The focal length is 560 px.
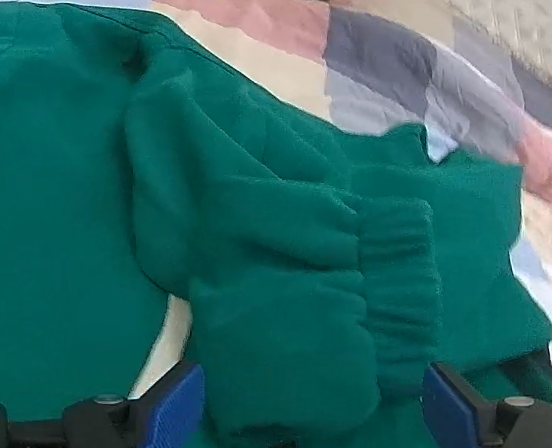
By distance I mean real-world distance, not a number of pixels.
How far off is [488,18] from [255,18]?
23.21 inches

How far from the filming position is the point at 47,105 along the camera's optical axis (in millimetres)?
385

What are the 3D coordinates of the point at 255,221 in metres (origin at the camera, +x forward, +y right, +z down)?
(0.307, -0.011, -0.001)

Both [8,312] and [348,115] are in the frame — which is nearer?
[8,312]

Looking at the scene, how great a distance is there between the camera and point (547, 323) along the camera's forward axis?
0.436 meters

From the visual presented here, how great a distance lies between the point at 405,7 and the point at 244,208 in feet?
2.526

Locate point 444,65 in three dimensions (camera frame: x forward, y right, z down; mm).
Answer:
(809, 251, -241)

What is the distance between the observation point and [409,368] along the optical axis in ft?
0.933

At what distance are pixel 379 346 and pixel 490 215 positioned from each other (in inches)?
7.00

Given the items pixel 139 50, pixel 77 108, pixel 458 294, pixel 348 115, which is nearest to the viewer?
pixel 458 294

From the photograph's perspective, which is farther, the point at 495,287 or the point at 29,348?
the point at 495,287

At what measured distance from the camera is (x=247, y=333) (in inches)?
10.88

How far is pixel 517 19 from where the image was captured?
3.523 ft

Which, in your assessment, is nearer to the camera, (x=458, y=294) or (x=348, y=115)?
(x=458, y=294)

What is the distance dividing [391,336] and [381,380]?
0.078ft

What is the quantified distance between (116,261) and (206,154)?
9.2 cm

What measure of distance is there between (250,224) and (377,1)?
0.746 metres

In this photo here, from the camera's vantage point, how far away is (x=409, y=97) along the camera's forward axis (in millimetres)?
790

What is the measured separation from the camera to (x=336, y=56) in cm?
76.5

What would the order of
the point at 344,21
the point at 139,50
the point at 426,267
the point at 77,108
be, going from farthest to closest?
the point at 344,21 → the point at 139,50 → the point at 77,108 → the point at 426,267

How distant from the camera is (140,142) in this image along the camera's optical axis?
382mm

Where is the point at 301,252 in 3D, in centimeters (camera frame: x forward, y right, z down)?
(30.1, 1.3, 1.5)

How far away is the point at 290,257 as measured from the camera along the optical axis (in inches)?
11.98
